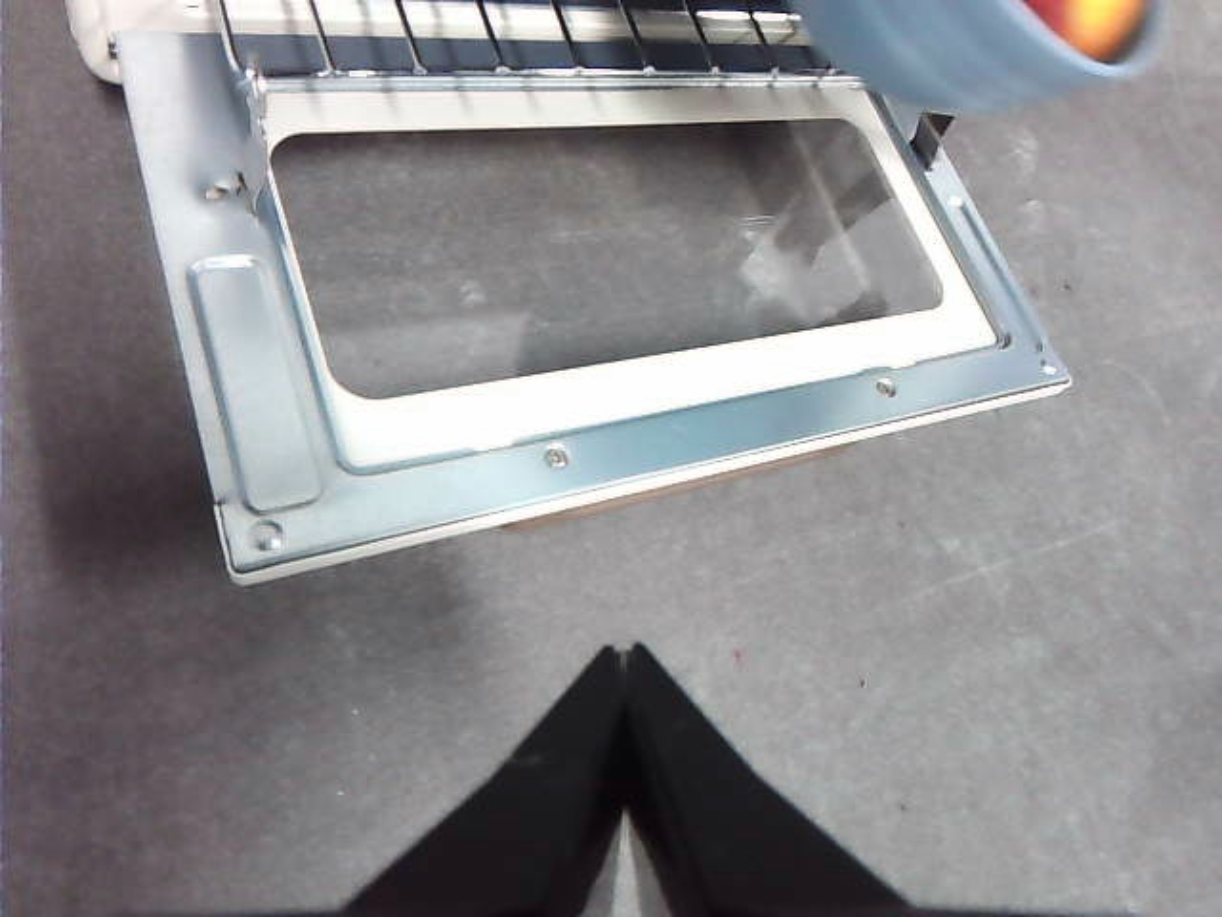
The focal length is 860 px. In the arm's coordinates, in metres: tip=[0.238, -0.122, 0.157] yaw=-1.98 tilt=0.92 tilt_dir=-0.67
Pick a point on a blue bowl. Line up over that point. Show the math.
Blue bowl: pixel (944, 56)
Spot straight below the gripper: (472, 810)
Offset right in the image ≈ 0.089 m
Offset up in the image ≈ 0.172 m
Image right, in the arm's axes = (cos(yaw), sin(yaw)) = (cos(-1.98), sin(-1.98)) = (-0.398, -0.917)
Image up, in the arm's axes = (-sin(yaw), cos(yaw)) = (0.917, -0.398)
Move = offset right * image right + offset up * image up = 0.089 * (-0.398, -0.917) + 0.172 * (0.917, -0.398) = (0.122, -0.150) m
New position = tip + move = (0.238, -0.122) + (0.122, -0.150) = (0.360, -0.272) m
Distance to move = sqrt(0.122^2 + (-0.150)^2) = 0.193 m
Lined up before moving (within 0.02 m)? 0.193 >= 0.02, so no
